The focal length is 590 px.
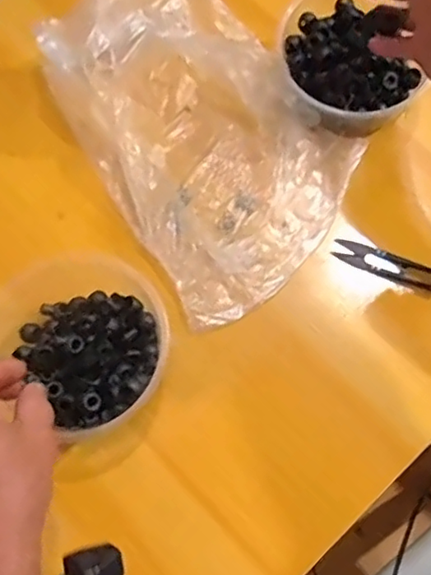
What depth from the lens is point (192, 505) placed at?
0.46 m

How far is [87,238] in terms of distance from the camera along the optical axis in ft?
1.79

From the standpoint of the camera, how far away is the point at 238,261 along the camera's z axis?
522 mm

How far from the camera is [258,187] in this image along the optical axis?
54.6 cm

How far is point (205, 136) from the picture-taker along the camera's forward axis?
22.45 inches

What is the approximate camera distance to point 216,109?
0.58 meters

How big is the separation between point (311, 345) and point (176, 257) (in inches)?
5.40

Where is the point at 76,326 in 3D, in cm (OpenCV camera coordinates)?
(-11.2, 3.3, 49.5)

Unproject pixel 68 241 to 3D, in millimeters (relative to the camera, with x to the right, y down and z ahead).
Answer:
(-129, -40, 548)

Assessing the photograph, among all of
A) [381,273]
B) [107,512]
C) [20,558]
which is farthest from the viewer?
[381,273]

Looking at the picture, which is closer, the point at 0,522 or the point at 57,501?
the point at 0,522

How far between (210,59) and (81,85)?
125 millimetres

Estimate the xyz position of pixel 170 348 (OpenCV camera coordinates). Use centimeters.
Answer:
(-3.7, 5.2, 50.4)

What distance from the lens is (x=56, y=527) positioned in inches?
18.34

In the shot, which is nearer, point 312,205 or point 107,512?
point 107,512

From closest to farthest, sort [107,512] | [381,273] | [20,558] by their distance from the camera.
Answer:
1. [20,558]
2. [107,512]
3. [381,273]

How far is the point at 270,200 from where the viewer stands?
0.54 m

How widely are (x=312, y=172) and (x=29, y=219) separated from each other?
0.26 m

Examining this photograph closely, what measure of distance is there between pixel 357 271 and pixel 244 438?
6.83 inches

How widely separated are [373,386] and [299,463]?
88 mm

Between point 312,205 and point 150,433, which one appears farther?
point 312,205

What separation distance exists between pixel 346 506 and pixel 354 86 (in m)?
0.36

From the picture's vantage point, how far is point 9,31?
620mm
